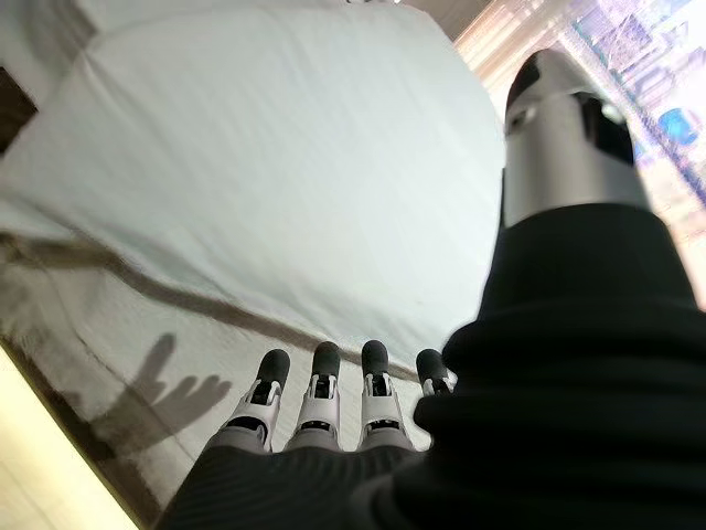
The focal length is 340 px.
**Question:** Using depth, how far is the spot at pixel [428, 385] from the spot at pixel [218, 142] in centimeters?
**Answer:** 30.9

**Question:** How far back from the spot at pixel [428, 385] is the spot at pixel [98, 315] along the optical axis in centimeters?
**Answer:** 19.5

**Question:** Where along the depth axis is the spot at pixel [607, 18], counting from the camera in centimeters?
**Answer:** 207.5

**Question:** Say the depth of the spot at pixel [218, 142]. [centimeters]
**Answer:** 33.1

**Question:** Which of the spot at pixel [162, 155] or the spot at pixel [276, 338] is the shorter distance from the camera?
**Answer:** spot at pixel [162, 155]

